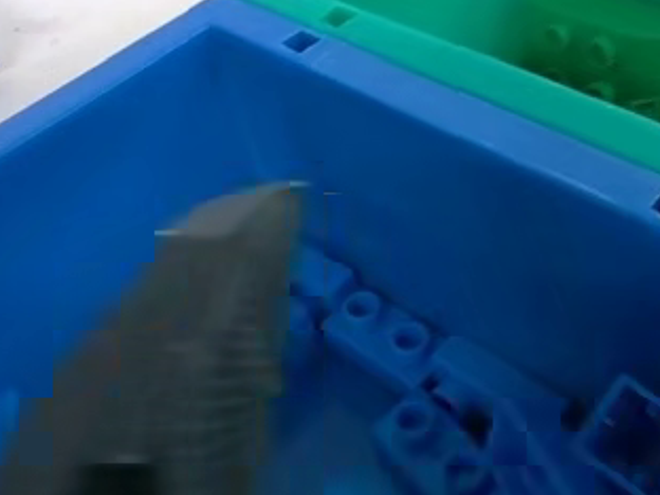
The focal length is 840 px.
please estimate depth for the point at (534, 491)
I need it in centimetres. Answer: The point at (534, 491) sits about 17 cm away.
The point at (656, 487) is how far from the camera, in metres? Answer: About 0.15 m.
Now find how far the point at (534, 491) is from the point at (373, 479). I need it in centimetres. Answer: 4 cm
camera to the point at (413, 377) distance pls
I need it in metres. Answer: Estimated at 0.20 m.
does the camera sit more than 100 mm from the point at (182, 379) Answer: no
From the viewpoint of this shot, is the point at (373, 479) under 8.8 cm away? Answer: no
